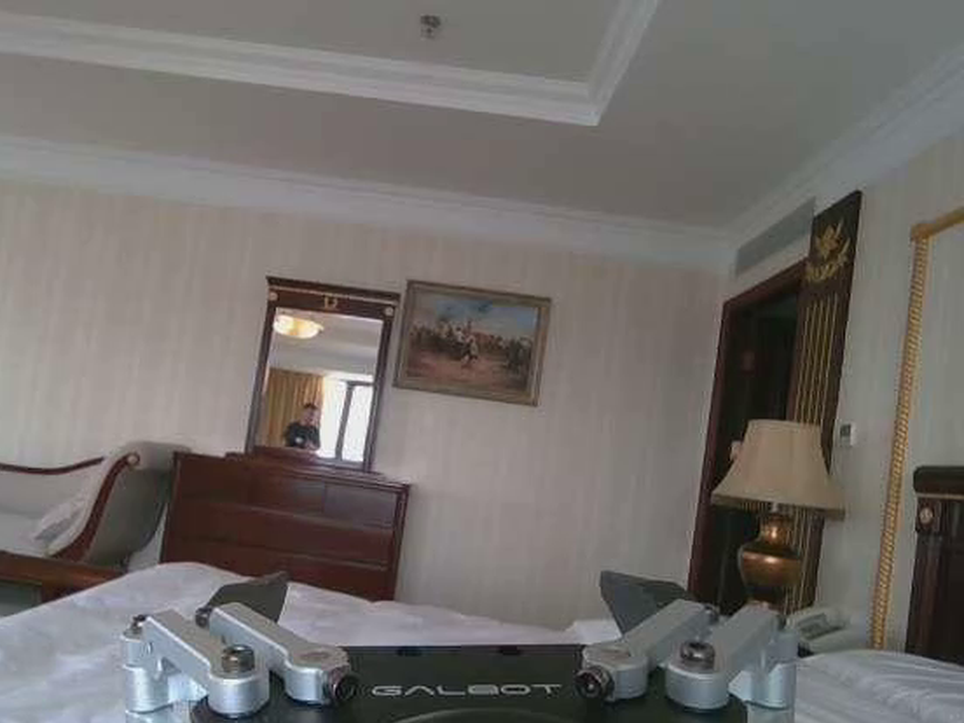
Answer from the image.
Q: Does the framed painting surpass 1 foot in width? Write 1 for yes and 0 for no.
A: 1
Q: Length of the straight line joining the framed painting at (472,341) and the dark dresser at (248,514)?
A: about 4.9 feet
